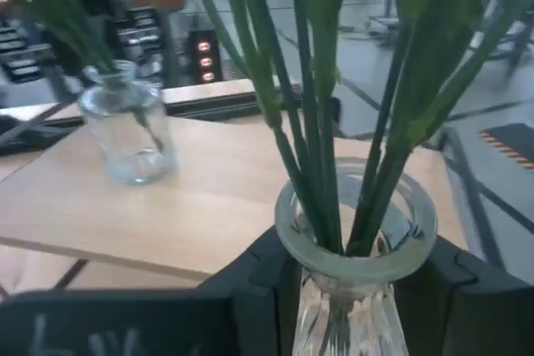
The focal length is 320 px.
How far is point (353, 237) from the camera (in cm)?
8.8
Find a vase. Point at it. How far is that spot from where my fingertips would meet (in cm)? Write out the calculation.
Where the fingertips would meet: at (339, 231), depth ~ 10.9 cm
Vase: at (122, 107), depth ~ 25.8 cm
Forward = object depth - fingertip depth = 25.8 - 10.9 = 14.9 cm
Right of the fingertips ~ -16.2 cm
Down from the fingertips ~ -7.5 cm
Straight-line distance = sqrt(forward**2 + right**2 + down**2) = sqrt(14.9**2 + (-16.2)**2 + (-7.5)**2) = 23.3 cm
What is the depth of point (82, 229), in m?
0.24
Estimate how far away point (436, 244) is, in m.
0.08
